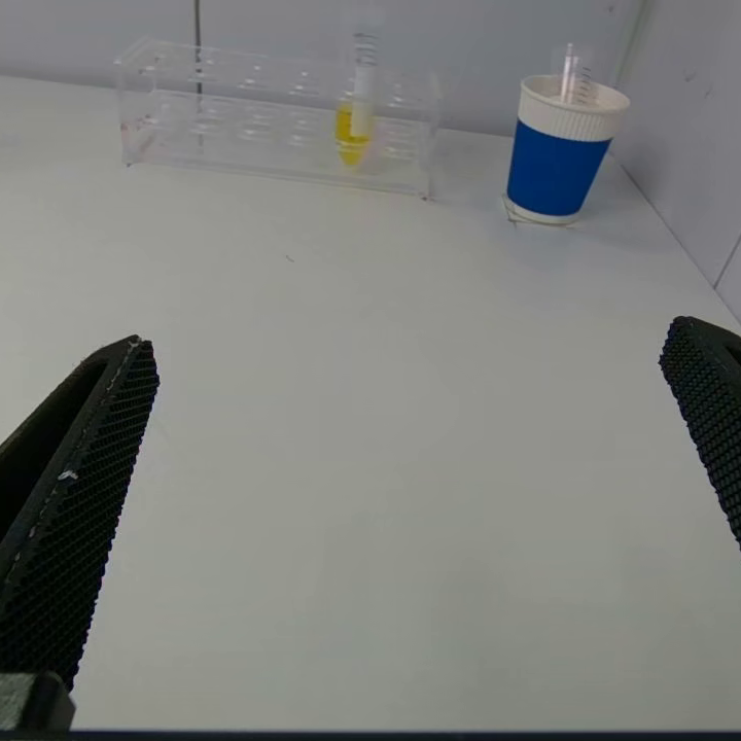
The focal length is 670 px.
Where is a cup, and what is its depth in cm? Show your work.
Pixel: (564, 130)
Edges: (548, 223), (573, 102)
Size in the image = sqrt((573 - 548)^2 + (223 - 102)^2) = 124 px
True size: about 8.9 cm
Depth = focal length * true size / size in the image = 670 * 8.9 / 124 = 48.1 cm
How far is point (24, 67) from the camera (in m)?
0.644
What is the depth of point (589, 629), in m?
0.244
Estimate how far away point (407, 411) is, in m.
0.327
